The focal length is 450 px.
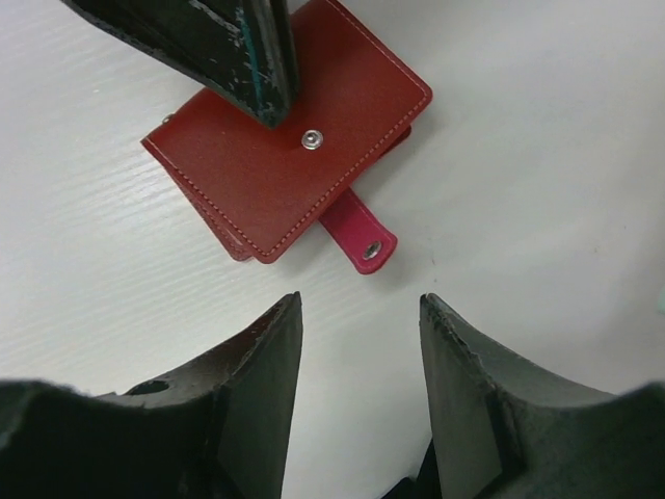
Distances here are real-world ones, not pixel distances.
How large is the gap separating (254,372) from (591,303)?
18.3 centimetres

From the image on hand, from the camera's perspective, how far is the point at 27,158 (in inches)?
8.65

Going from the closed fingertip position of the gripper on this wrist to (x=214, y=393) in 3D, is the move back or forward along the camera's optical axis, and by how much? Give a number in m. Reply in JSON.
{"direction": "back", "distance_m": 0.078}

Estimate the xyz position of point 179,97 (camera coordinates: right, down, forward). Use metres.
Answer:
(-0.072, -0.072, 0.217)

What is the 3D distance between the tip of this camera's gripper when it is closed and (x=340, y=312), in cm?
6.3

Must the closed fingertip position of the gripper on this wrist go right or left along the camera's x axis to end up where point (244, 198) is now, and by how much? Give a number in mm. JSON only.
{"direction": "left", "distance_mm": 46}

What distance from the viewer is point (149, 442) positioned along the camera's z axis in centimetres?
5.0

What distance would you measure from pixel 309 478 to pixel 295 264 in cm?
10.0

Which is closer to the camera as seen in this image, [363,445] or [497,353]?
[497,353]

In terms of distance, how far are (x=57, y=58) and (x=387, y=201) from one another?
0.170 m

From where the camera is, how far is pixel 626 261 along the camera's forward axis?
205 millimetres

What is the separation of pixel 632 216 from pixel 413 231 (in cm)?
10.7

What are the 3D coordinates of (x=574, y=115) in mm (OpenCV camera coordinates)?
(117, -65, 209)

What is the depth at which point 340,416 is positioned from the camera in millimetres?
209

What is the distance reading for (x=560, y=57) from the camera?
0.689 feet

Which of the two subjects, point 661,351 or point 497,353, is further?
point 661,351

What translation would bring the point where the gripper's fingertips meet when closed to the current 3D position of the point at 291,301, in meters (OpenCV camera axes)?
(-0.021, -0.001, -0.012)

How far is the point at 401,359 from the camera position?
8.22 inches

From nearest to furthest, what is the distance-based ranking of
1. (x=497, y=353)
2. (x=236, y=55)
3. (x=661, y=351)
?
(x=497, y=353), (x=236, y=55), (x=661, y=351)

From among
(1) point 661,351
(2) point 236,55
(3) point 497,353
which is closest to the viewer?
(3) point 497,353

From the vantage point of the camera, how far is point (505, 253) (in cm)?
20.8

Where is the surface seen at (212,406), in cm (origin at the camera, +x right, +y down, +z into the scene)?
(-1.7, 2.2, 6.5)

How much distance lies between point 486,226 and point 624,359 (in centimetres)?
9.2

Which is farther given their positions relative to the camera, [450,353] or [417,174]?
[417,174]

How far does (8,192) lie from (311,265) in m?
0.145

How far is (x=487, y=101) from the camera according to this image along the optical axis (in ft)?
0.692

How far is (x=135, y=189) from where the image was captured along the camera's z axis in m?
0.217
